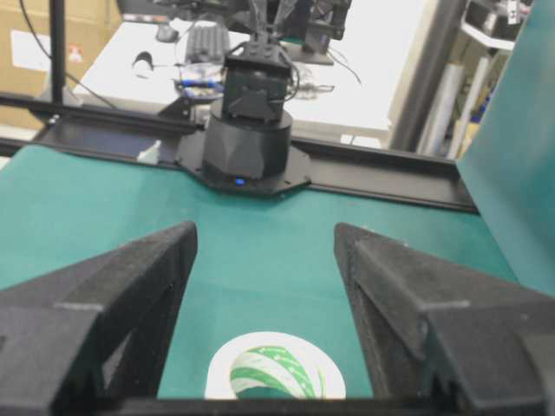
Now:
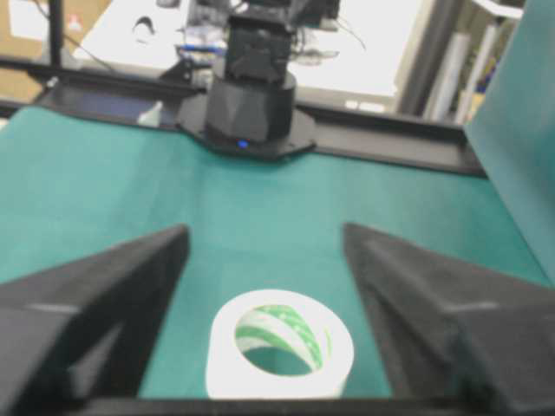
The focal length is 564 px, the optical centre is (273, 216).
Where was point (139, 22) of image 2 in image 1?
[139, 57]
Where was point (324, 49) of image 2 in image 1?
[320, 84]
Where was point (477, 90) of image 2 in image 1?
[471, 120]
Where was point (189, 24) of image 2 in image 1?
[188, 60]
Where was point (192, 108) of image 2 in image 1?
[191, 146]
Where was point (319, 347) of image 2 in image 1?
[313, 388]
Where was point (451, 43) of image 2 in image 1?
[445, 75]
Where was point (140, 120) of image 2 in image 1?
[140, 158]
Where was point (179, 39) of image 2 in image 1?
[178, 74]
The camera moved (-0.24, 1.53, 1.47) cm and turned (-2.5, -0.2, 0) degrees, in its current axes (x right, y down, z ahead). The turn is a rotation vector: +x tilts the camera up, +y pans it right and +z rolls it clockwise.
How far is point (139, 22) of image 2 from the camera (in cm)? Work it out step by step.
In image 1: (139, 57)
Lens distortion: small
Without the rotation = (139, 57) rotated by (2.5, 0.2, 0) degrees = (139, 30)
Disparity in y = 30 - 22 = 8 px, too small to triangulate
Depth by eye ≈ 128.7 cm
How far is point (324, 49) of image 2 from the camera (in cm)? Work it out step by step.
In image 1: (320, 84)
Lens distortion: small
Without the rotation = (320, 84) rotated by (2.5, 0.2, 0) degrees = (323, 58)
Disparity in y = 58 - 49 = 9 px, too small to triangulate
Depth by eye ≈ 135.3 cm
